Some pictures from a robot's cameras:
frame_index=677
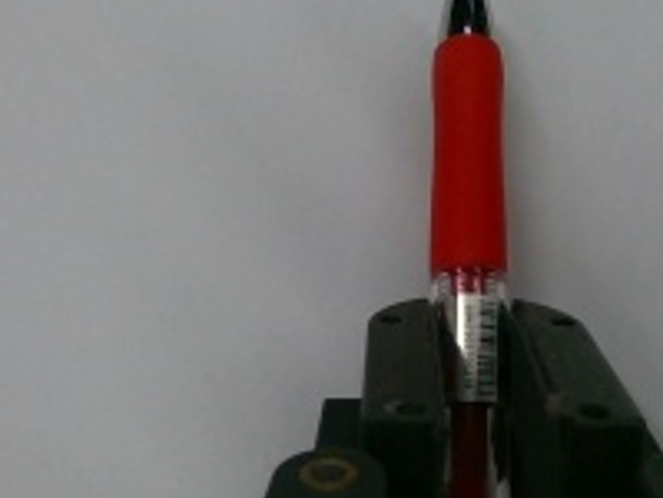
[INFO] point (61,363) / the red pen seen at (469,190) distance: 8 cm
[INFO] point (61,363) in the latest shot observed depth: 13 cm
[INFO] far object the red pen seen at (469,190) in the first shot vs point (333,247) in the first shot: Point (333,247) in the first shot
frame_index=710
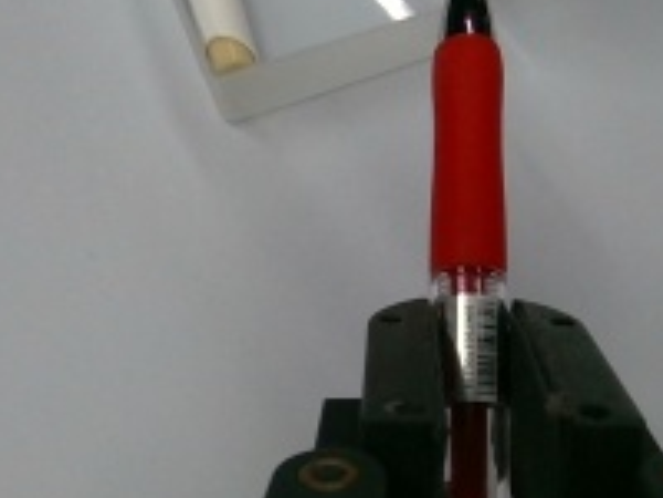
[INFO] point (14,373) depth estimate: 17 cm
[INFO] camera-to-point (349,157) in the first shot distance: 13 cm
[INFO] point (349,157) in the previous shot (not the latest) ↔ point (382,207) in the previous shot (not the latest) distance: 1 cm
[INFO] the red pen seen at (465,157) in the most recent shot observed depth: 9 cm
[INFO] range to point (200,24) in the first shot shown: 14 cm
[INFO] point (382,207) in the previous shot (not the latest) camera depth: 13 cm
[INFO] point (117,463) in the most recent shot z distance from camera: 16 cm
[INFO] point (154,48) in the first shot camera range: 14 cm
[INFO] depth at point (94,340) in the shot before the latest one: 13 cm
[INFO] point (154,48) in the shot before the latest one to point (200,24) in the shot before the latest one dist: 1 cm
